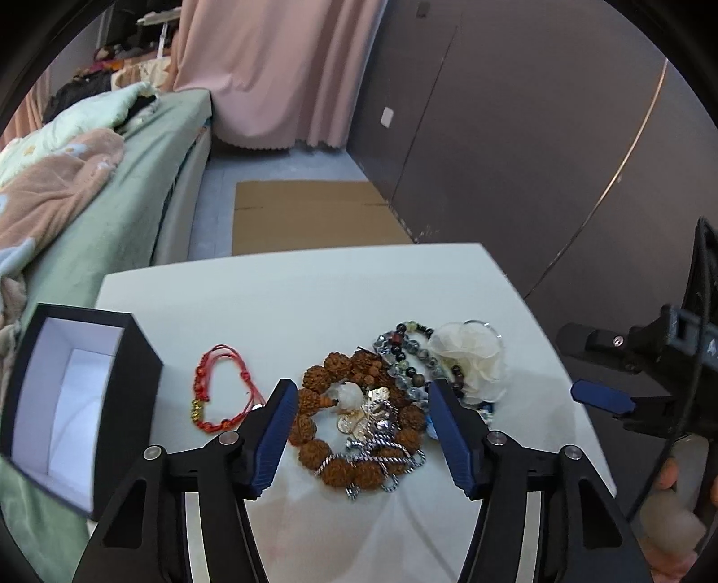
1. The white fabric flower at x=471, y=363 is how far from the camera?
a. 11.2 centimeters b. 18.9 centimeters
b
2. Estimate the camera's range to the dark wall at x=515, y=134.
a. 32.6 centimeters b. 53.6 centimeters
b
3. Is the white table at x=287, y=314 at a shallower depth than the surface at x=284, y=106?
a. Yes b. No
a
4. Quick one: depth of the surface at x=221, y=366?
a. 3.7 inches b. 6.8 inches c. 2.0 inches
b
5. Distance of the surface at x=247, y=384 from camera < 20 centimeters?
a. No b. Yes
b
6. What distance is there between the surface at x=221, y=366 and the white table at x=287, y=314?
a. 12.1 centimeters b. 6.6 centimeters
b
